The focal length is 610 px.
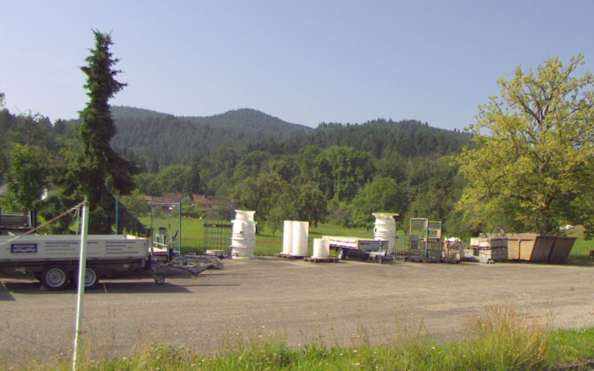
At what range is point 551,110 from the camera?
31461mm

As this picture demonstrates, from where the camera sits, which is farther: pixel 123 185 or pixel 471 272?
pixel 123 185

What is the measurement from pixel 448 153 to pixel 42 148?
71.0 feet

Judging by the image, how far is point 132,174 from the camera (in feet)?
83.7

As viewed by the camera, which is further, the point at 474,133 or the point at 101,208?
the point at 474,133

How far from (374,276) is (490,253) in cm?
1433

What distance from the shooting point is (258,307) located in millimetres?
10707

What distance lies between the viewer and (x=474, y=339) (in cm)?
699

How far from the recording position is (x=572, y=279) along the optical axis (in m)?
19.0

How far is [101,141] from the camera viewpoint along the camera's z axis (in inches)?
979

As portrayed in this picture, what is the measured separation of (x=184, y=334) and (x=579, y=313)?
26.7 feet

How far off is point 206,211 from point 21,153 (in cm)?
1381

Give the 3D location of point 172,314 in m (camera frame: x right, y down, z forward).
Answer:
(-1.96, 1.96, 9.48)

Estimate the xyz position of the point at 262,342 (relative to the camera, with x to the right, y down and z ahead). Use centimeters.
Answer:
(-37, 162, 639)

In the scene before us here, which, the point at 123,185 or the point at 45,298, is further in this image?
the point at 123,185

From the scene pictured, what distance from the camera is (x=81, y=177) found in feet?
80.2

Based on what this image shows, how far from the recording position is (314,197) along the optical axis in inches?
2264

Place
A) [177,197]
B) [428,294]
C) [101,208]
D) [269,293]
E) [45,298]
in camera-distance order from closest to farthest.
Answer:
[45,298], [269,293], [428,294], [177,197], [101,208]

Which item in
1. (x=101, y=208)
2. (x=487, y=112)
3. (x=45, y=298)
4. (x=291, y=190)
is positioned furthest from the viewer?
(x=291, y=190)

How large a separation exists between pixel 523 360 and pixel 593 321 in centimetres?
383

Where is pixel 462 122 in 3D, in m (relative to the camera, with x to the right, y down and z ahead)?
(9.16, -3.29, 34.14)

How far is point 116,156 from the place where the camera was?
25.3 meters

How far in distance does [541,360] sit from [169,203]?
1580cm
